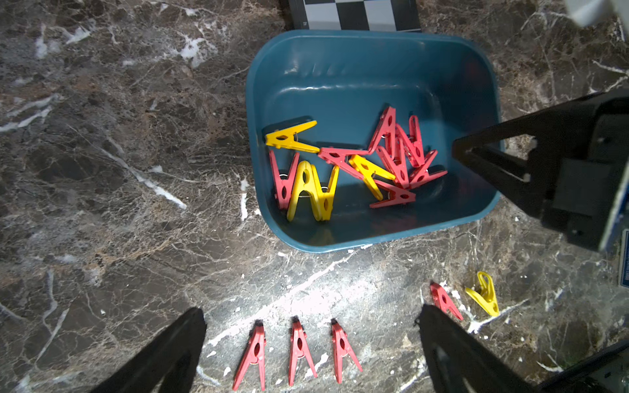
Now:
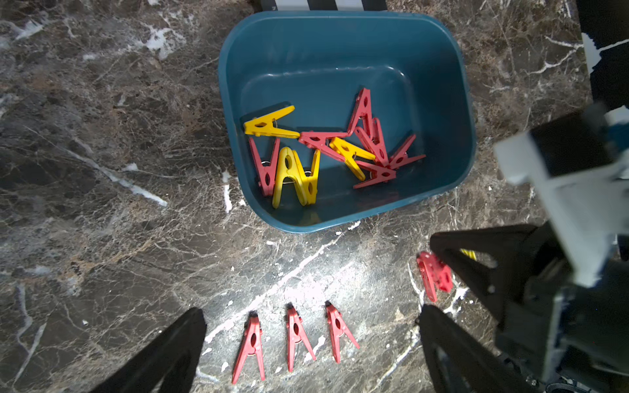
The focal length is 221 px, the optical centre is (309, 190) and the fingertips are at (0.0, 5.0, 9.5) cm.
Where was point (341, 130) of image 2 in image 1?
[362, 148]
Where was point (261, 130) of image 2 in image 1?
[281, 142]
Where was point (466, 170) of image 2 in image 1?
[493, 200]
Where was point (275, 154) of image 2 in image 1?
[293, 167]
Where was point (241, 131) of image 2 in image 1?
[262, 142]
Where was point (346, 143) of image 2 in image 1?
[366, 161]
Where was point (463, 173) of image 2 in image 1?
[488, 203]
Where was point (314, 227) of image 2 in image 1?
[326, 248]
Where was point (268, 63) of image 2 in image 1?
[294, 77]
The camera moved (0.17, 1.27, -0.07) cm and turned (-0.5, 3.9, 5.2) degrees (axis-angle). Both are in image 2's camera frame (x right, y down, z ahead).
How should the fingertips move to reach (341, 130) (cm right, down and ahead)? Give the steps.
In image 1: (362, 148)
Lens distortion: small, but non-square pixels can throw off triangulation
Depth: about 25.6 cm
Right of the camera: about 3.7 cm
Down from the camera: about -6.5 cm
Offset = (right, down, depth) - fingertips = (3.7, -6.5, 25.6) - (0.0, 5.0, 9.5) = (3.7, -11.5, 16.1) cm
Between the fingers? no
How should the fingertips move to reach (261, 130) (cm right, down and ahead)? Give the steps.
In image 1: (281, 142)
Lens distortion: small
With the camera's turn undone = (281, 142) rotated by (0.5, -3.9, -5.2) degrees = (261, 143)
Shift in y = 143 - 130 = 13 px
Pixels from centre = 143 - 190 = -47 px
Depth = (focal length * move down - pixels from centre * move ahead) / shift = (221 * 1.27 - (-47) * (-0.07)) / 13 = (280.67 - 3.29) / 13 = 277.38 / 13 = 21.3 cm
Right of the camera: about -4.6 cm
Down from the camera: about -5.5 cm
Offset = (right, down, depth) - fingertips = (-4.6, -5.5, 21.3) - (0.0, 5.0, 9.5) = (-4.6, -10.5, 11.8) cm
Between the fingers? no
